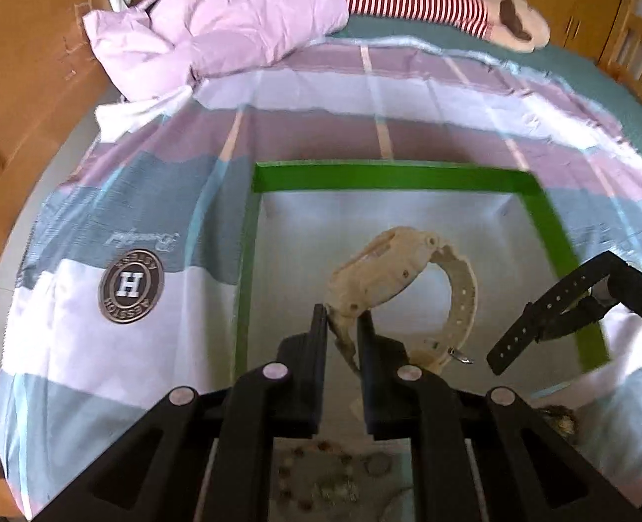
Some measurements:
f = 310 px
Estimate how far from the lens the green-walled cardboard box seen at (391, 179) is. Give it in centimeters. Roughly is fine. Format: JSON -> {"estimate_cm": 26}
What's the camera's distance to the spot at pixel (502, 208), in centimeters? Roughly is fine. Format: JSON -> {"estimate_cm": 29}
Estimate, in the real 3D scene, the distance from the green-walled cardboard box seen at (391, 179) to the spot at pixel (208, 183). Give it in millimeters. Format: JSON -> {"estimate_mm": 195}
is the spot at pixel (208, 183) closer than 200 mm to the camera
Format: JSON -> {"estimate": false}
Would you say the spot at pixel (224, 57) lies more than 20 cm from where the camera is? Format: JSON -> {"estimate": true}
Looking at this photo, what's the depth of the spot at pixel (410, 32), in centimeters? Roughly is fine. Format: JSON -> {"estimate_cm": 62}
